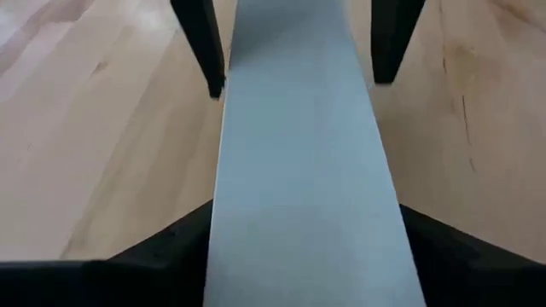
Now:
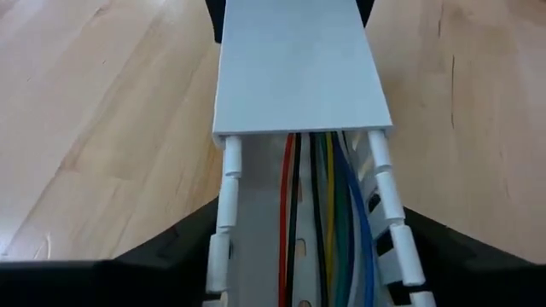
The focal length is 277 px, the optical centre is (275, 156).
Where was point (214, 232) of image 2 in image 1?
on the gripper
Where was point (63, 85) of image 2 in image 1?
[67, 150]
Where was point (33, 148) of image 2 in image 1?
[39, 224]
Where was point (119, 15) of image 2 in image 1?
[119, 70]
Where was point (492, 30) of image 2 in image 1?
[495, 64]
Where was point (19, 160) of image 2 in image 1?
[24, 239]
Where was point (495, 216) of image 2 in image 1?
hidden
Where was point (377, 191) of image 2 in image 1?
moved
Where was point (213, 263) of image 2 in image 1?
on the gripper
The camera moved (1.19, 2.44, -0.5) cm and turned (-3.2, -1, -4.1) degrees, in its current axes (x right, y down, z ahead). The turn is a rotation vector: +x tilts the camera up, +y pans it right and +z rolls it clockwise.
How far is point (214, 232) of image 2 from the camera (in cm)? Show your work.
Same point in image 1: it moves with the camera, so can't triangulate
Estimated depth ≈ 7.5 cm
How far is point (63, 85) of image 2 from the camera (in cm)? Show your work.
Same point in image 1: (67, 150)
Lens distortion: small
Without the rotation = (67, 150) rotated by (3.2, 1, 4.1) degrees = (75, 120)
Disparity in y = 120 − 85 = 35 px
Pixels from centre = 120 − 156 = -36 px
Depth = (focal length × move down − pixels from centre × move ahead) / disparity = (277 × 2.44 − (-36) × (-0.5)) / 35 = (675.88 − 18) / 35 = 657.88 / 35 = 18.8 cm
